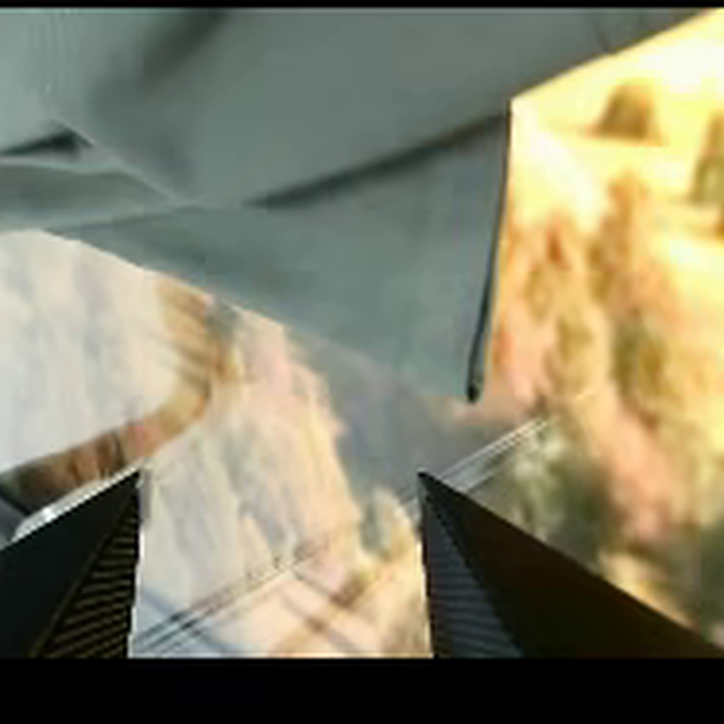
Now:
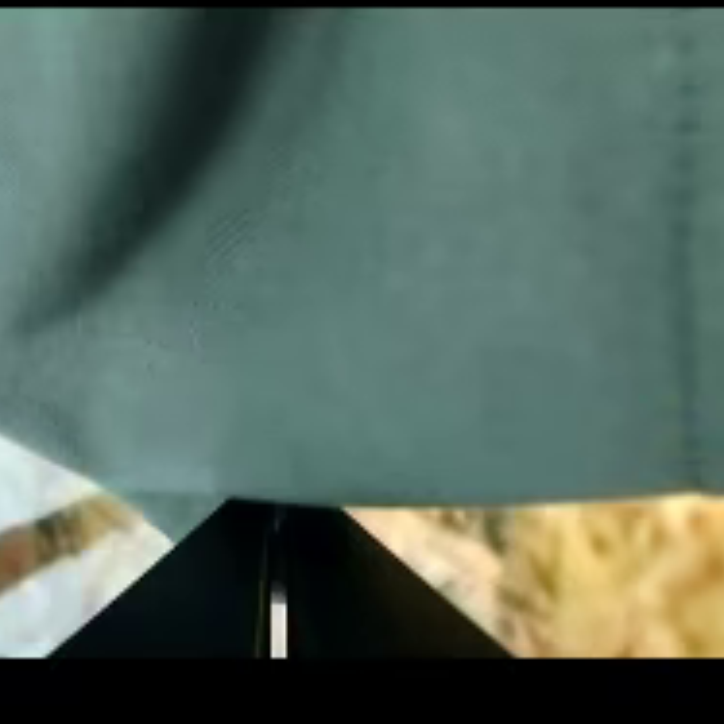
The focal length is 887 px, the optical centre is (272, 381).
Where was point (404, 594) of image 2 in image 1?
on the gripper
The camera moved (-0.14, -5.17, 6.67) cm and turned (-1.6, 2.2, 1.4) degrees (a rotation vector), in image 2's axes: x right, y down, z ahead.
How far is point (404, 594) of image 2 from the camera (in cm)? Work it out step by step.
In image 1: it moves with the camera, so can't triangulate
Depth by eye ≈ 14.3 cm
